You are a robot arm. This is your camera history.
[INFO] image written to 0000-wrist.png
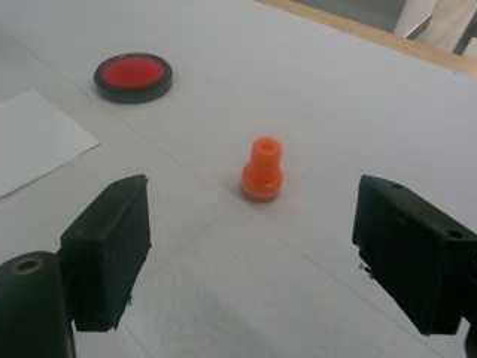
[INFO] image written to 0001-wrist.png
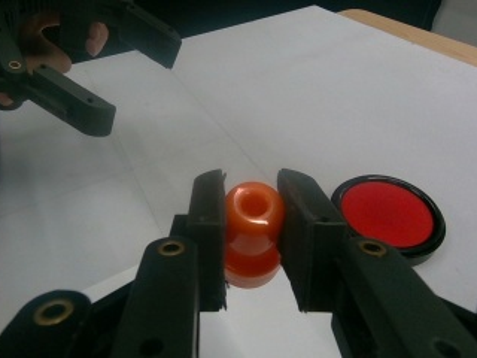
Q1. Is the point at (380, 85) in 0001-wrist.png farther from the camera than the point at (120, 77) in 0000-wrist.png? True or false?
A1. True.

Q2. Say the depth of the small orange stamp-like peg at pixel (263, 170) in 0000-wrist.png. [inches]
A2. 8

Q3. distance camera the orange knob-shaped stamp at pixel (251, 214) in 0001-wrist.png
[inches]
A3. 4

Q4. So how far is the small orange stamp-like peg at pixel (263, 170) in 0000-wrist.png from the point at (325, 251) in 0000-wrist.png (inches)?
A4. 2

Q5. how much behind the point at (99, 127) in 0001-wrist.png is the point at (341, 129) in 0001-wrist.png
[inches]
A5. 6

